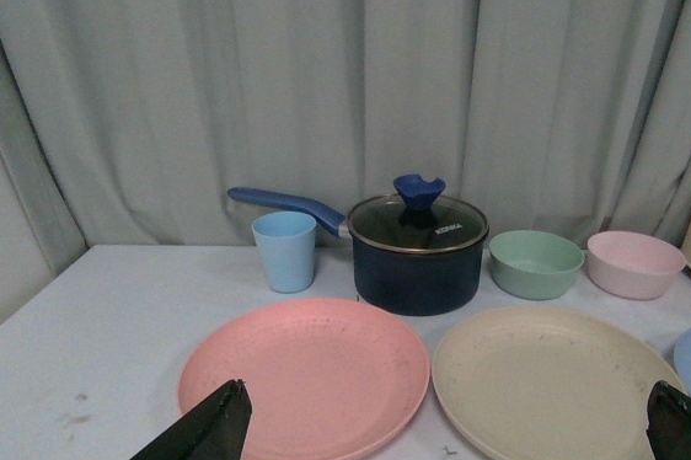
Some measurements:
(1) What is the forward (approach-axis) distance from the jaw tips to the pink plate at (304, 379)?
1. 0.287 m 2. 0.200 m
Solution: 1
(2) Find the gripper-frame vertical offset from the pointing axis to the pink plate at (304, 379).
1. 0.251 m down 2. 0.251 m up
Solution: 1
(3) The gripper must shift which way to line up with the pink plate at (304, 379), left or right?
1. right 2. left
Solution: 2
